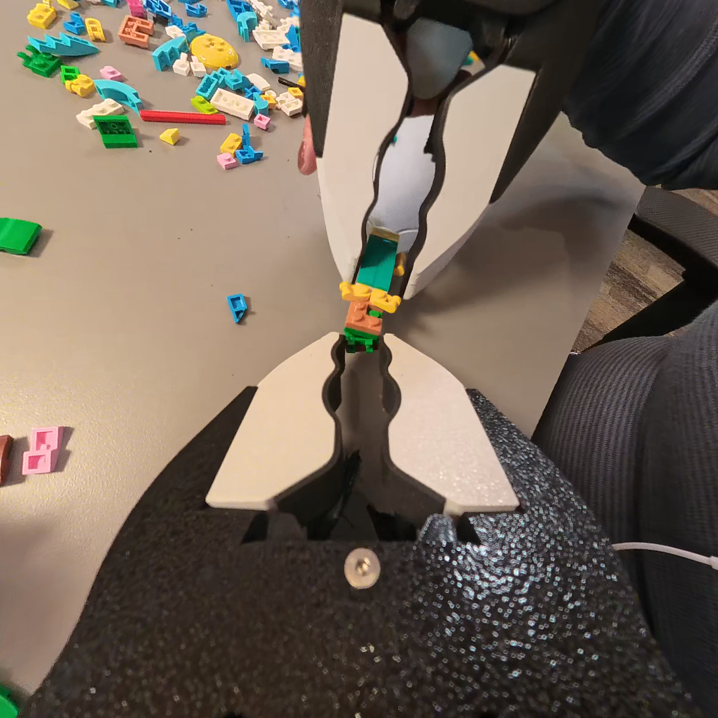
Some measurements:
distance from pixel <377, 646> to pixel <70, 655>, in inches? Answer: 1.7 in.
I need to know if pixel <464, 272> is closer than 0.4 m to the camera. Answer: Yep.
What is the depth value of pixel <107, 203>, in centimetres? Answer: 15.6 cm.
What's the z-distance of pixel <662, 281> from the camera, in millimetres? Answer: 1492 mm.
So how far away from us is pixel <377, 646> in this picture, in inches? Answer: 1.6 in.
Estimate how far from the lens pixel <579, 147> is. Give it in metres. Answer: 0.309 m.
